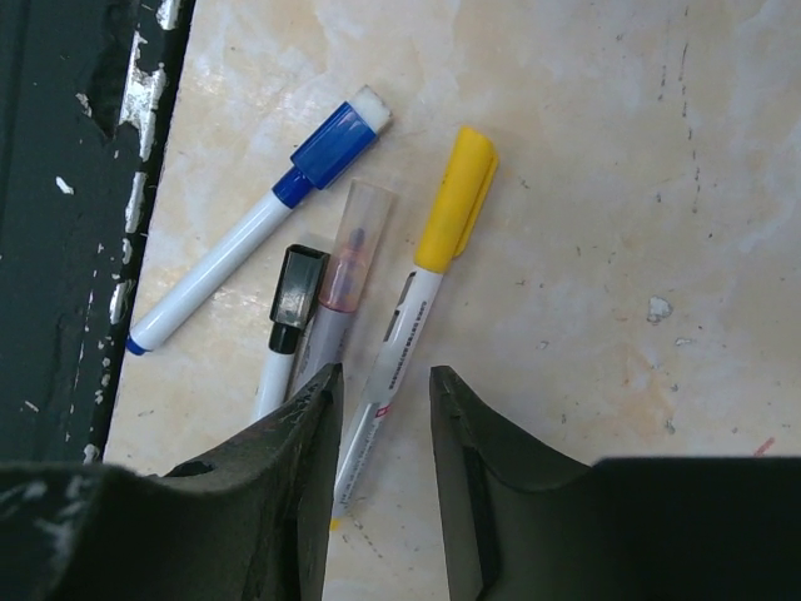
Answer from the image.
[request] Along the approach direction, how far must the gripper still advance to reach the blue cap seen at (x=338, y=143)? [centimeters]
[reply] Approximately 4.2 centimeters.
[request] what sideways move puts the gripper in line with the blue cap seen at (x=338, y=143)? [centimeters]
[reply] Left by 1.3 centimeters.
[request] The gripper needs to line up with the pen seen at (x=359, y=119); what side-to-side move does that take? [centimeters]
[reply] Left by 0.7 centimeters.
[request] how far ahead along the gripper direction is the pen seen at (x=359, y=119)
[centimeters]
[reply] Approximately 4.6 centimeters.
